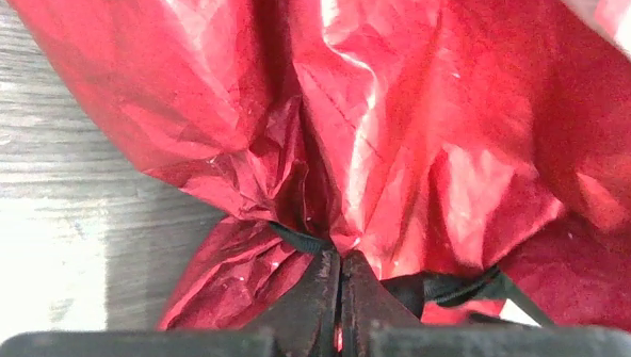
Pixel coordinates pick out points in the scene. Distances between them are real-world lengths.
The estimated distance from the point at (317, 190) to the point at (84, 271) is 9.6 cm.
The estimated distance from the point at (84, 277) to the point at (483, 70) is 15.8 cm.
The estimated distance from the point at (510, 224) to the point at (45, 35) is 14.8 cm.
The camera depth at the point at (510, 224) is 15.3 cm.
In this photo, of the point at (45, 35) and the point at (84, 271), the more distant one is the point at (84, 271).
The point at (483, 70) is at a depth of 13.8 cm.
